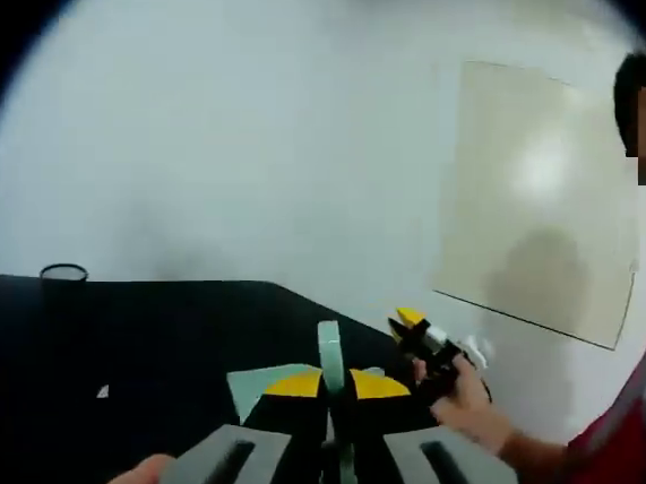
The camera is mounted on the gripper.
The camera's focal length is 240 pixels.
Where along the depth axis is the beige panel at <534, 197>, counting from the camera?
394 millimetres
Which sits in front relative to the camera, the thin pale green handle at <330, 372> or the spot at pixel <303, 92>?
the thin pale green handle at <330, 372>
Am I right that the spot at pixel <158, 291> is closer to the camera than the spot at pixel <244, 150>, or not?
yep
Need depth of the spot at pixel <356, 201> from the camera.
683 millimetres
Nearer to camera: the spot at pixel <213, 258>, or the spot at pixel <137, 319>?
the spot at pixel <137, 319>
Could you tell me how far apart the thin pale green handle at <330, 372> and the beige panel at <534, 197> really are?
604 millimetres
